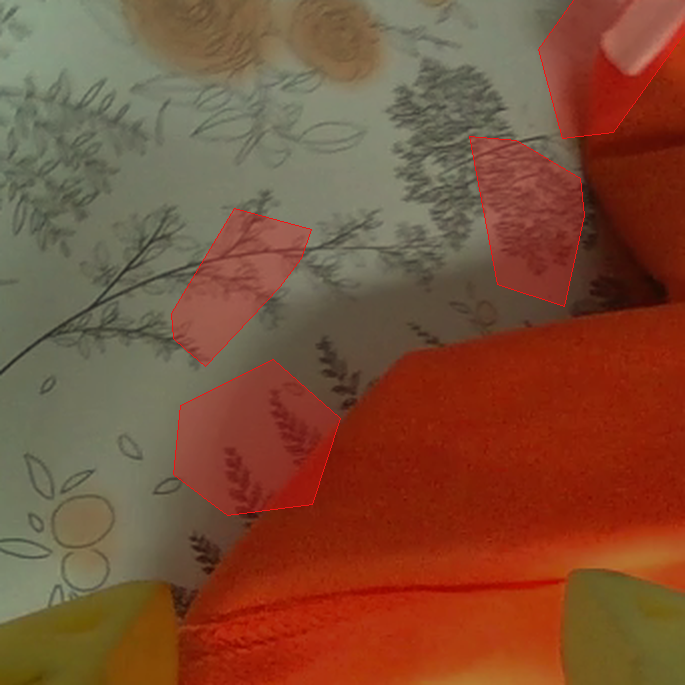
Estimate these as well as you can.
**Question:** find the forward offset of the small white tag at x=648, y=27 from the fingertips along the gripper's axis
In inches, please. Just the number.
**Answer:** 7.2

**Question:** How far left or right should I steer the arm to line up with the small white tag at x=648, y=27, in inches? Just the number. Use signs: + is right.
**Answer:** 3.4

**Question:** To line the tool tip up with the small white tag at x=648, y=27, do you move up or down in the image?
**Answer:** up

